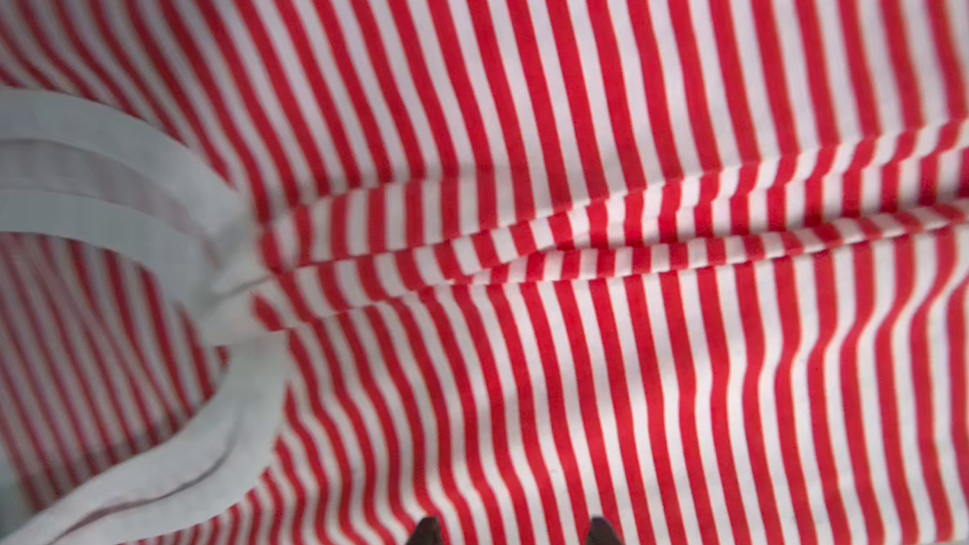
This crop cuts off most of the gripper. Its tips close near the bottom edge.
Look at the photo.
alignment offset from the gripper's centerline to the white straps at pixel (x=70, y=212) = Left 144 mm, then up 34 mm
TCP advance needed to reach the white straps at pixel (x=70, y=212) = 80 mm
